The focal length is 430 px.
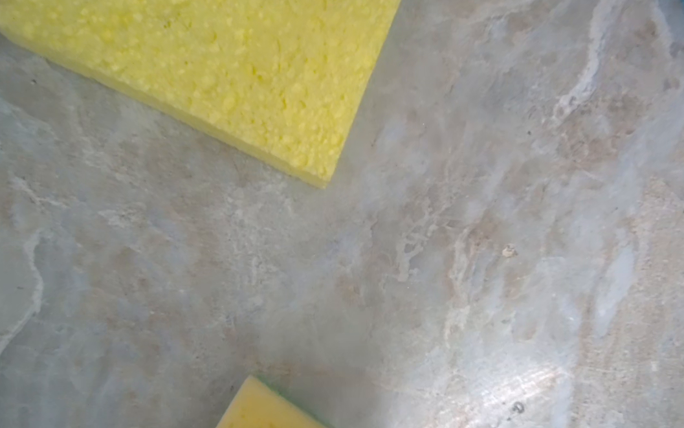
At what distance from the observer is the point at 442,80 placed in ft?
0.606

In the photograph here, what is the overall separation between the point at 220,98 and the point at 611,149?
0.162 m

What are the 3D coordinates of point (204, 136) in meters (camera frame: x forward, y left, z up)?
(0.169, 0.052, 0.026)

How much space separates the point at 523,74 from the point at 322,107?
0.297 ft

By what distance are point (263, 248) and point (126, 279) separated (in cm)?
5.0

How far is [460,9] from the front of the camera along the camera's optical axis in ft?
0.624

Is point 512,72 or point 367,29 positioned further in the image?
point 512,72

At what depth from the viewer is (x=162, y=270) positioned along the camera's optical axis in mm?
160

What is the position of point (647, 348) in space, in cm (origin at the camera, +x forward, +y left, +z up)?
(18.1, -13.2, -5.5)

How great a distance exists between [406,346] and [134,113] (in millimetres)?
131

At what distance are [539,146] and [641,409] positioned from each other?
115 mm

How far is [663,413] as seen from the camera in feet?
0.584

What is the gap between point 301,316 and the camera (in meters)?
0.164

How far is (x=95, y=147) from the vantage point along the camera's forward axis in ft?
0.534

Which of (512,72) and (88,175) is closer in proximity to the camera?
(88,175)

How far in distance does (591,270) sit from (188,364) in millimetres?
168

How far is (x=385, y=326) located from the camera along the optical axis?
0.168 m

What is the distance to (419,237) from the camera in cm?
17.4

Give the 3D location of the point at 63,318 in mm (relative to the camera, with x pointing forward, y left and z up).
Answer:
(153, 100, -36)

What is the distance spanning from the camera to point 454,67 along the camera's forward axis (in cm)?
18.6
